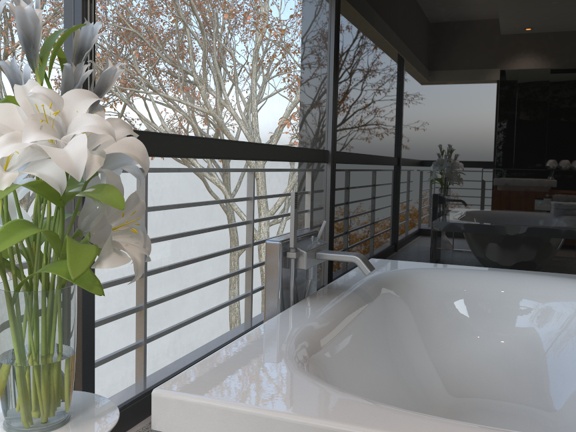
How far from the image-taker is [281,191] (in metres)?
4.75

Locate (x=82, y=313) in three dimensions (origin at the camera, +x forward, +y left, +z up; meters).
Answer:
(1.86, 0.64, -0.31)

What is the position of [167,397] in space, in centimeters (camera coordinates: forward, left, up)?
(121, 25, -37)

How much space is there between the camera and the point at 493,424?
7.26 ft

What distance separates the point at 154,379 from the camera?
4.30m

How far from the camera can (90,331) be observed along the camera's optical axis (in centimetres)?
190

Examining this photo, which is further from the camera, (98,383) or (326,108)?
(326,108)

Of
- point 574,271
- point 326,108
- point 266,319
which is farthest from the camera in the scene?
point 326,108

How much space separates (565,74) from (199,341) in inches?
110

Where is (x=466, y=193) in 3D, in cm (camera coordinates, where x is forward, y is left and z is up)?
(397, -120, 15)

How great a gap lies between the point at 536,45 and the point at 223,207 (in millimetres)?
14099

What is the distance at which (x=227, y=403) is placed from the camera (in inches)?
45.8

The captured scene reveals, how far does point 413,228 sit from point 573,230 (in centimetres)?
101

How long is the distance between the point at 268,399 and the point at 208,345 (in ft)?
12.2

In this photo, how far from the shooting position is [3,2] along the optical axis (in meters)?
1.06

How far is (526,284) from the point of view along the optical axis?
8.59 feet

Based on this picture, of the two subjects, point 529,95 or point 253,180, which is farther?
point 253,180

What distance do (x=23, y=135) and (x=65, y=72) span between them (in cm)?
22

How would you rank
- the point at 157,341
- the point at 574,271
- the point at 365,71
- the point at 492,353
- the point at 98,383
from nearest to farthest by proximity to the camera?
1. the point at 492,353
2. the point at 98,383
3. the point at 157,341
4. the point at 574,271
5. the point at 365,71

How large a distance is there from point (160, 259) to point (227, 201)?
2.01 m

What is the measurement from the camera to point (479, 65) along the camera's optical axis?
12.7 feet

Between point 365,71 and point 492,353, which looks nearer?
point 492,353

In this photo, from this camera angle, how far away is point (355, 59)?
4.17 meters
